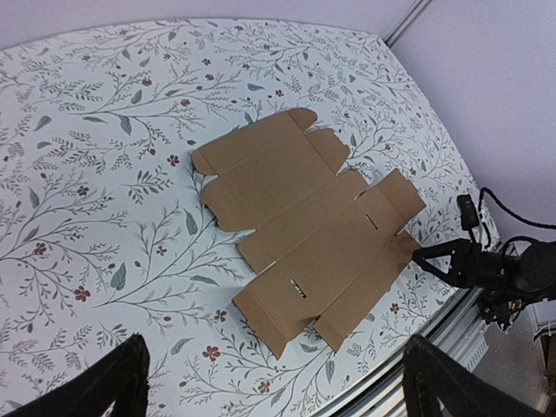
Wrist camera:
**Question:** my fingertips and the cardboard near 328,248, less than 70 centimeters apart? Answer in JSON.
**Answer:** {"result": true}

